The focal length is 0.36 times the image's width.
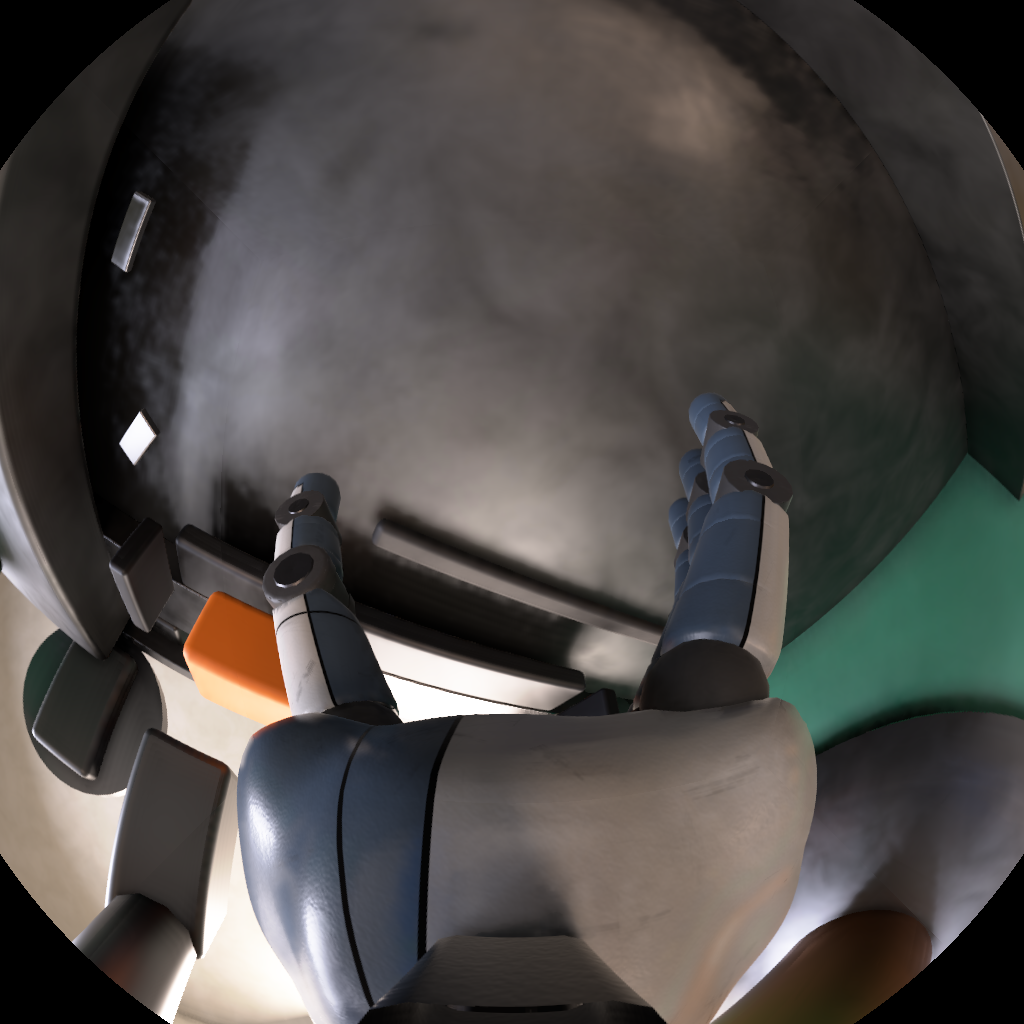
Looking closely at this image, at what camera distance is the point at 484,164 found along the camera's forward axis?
0.111 metres

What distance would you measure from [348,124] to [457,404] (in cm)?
16.0

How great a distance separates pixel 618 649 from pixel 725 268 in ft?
1.065

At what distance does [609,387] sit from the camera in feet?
0.592

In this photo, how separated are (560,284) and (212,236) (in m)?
0.188

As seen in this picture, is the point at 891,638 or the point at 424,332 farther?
the point at 891,638

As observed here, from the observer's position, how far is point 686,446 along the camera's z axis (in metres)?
0.202

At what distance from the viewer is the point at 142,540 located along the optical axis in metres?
0.155

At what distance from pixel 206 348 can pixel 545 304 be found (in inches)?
7.56

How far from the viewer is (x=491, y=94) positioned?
87mm

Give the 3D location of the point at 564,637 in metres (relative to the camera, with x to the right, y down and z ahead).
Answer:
(0.047, 0.112, 0.316)

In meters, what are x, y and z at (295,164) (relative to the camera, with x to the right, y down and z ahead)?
(-0.102, -0.164, 0.098)

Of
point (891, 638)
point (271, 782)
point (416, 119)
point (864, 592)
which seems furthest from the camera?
point (864, 592)

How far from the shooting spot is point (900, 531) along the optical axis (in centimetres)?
26.5

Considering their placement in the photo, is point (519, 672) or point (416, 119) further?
point (519, 672)

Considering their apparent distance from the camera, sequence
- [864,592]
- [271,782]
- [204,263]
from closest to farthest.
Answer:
1. [271,782]
2. [204,263]
3. [864,592]

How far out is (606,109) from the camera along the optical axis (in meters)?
0.091

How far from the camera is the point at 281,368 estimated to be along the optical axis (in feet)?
0.535

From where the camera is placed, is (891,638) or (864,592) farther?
(864,592)

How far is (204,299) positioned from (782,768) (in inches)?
10.44

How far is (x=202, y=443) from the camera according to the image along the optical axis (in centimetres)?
18.4

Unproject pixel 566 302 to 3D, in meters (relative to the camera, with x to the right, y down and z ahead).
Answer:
(0.026, -0.098, 0.154)

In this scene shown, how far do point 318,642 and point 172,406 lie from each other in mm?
228
